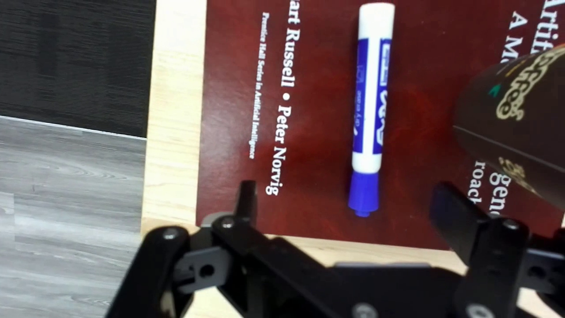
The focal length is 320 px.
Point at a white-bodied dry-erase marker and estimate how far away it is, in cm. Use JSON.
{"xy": [368, 106], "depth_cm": 18.6}
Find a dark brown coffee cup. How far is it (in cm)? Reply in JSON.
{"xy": [514, 119], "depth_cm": 13.7}
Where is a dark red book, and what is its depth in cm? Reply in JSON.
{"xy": [417, 132], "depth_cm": 20.5}
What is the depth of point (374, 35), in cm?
17.6
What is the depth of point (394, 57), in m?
0.194
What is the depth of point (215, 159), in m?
0.211
